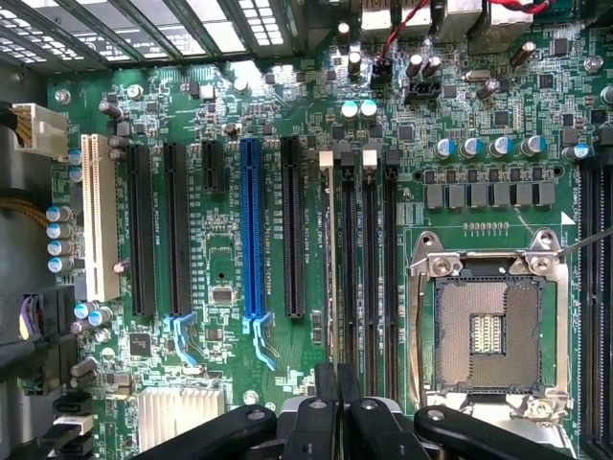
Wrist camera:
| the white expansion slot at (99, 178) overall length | 3 inches |
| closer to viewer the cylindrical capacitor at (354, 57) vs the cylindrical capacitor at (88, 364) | The cylindrical capacitor at (354, 57) |
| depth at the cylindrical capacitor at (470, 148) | 7 inches |
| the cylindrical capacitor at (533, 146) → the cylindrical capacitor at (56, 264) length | 10 inches |
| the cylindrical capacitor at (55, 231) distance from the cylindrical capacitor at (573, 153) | 10 inches |
